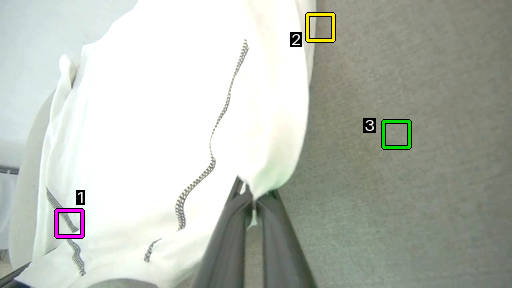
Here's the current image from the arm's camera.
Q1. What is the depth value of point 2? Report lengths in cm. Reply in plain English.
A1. Around 14.9 cm.

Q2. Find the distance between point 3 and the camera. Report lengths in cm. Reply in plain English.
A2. Around 11.1 cm.

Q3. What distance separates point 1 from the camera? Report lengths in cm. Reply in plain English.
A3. Roughly 24.0 cm.

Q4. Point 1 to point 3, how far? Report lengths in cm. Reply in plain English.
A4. Roughly 35.8 cm in a straight line.

